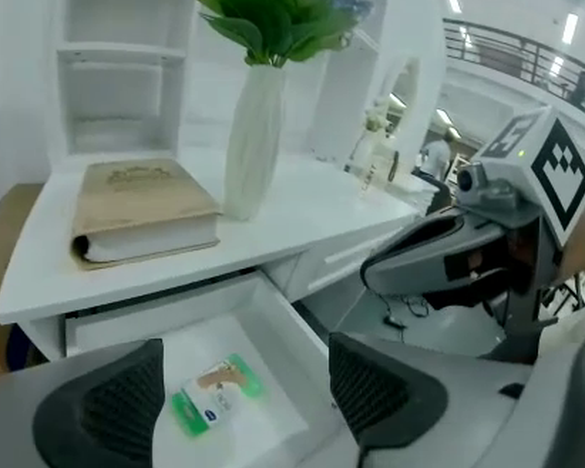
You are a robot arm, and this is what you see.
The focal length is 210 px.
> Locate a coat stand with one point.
not found
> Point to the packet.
(215, 396)
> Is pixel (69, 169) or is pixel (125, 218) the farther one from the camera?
pixel (69, 169)
